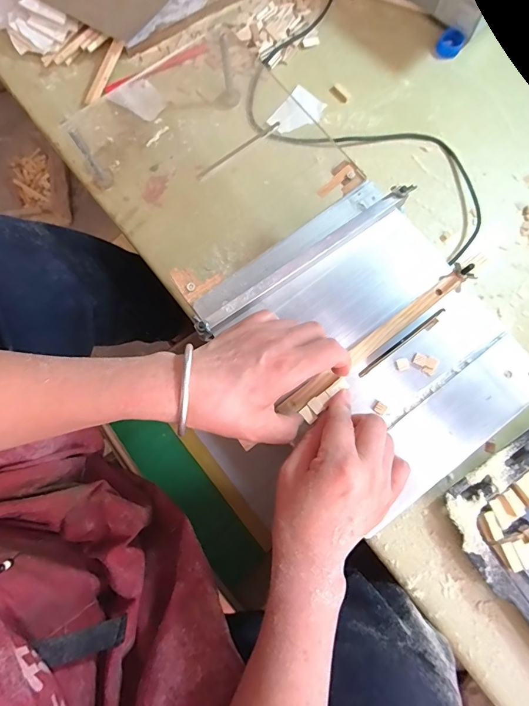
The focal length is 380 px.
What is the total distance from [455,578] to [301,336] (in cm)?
31.7

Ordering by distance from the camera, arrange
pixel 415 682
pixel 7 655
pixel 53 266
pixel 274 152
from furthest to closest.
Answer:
pixel 274 152 → pixel 53 266 → pixel 415 682 → pixel 7 655

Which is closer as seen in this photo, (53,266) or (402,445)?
(402,445)

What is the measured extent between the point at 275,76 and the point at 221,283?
343mm

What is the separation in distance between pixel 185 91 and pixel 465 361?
0.489 meters

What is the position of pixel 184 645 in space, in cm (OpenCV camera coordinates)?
(-6.6, 24.1, 31.8)

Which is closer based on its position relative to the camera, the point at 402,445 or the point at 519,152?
the point at 402,445

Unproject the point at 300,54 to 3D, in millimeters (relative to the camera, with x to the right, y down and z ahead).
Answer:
(49, -411, 530)

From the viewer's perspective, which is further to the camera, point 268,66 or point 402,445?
point 268,66

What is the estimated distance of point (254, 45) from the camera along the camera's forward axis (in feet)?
1.711

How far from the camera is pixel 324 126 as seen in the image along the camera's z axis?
51.1cm

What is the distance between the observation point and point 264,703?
0.248m

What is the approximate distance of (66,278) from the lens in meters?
0.434

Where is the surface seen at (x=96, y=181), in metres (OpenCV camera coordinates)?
(-0.215, -0.219, 0.492)

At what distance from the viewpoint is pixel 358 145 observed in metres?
0.503

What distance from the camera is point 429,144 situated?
1.656 feet

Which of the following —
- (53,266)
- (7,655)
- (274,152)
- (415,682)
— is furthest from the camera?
(274,152)

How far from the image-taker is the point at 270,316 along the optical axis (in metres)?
0.340

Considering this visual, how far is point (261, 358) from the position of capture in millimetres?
287

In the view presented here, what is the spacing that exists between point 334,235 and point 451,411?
19.6cm

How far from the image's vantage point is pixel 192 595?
34.4 centimetres

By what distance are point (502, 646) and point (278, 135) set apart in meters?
0.634

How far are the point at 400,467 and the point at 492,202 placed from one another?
1.254 ft
